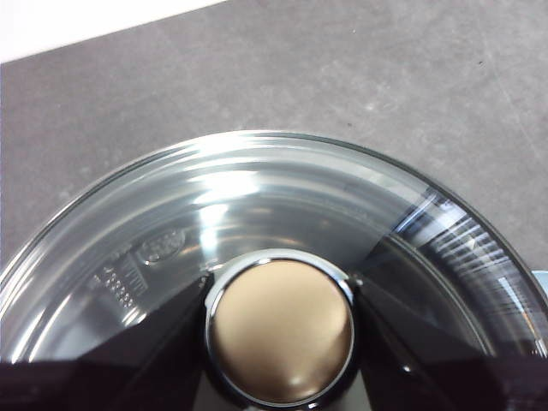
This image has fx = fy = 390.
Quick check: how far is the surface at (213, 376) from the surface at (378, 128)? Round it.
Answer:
About 39 cm.
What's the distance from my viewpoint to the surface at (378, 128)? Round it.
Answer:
About 44 cm.
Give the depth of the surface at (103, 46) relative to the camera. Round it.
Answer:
About 50 cm.
